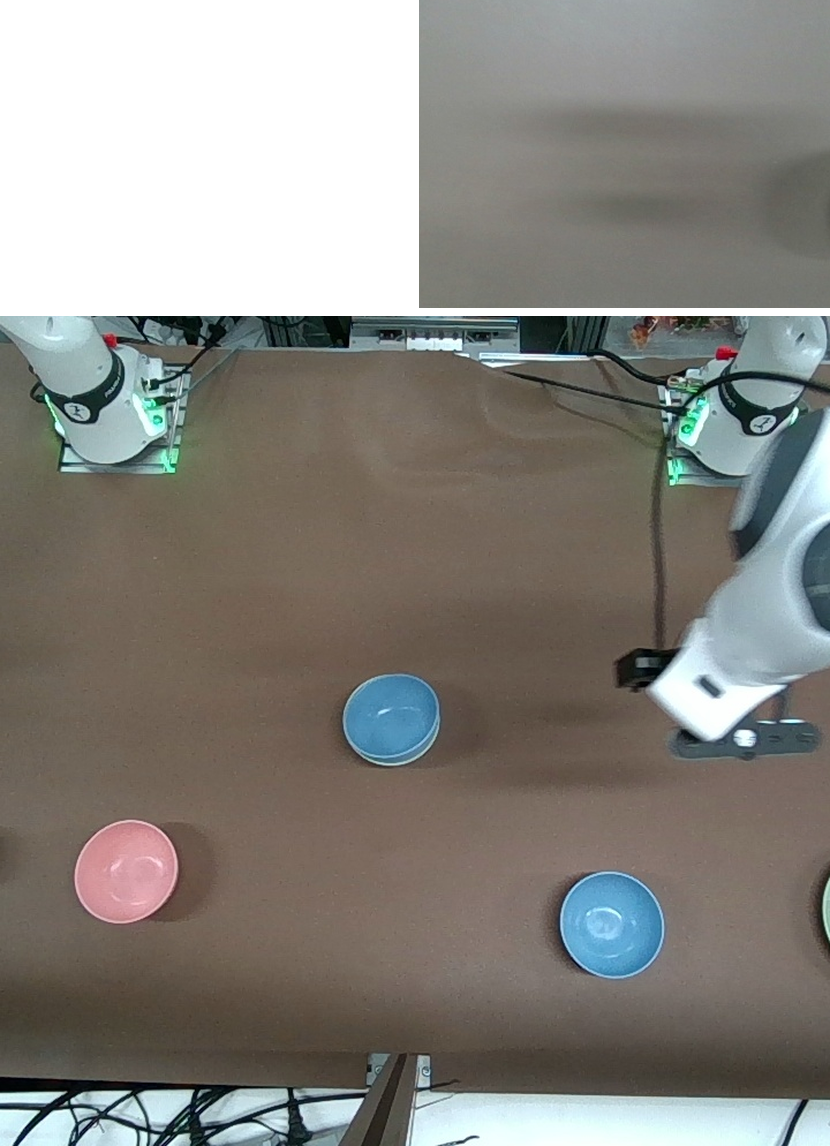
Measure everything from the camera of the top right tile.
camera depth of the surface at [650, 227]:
480 mm
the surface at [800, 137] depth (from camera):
455 mm
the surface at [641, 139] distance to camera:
453 mm
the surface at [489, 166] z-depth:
456 mm
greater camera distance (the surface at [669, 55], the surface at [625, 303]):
the surface at [625, 303]
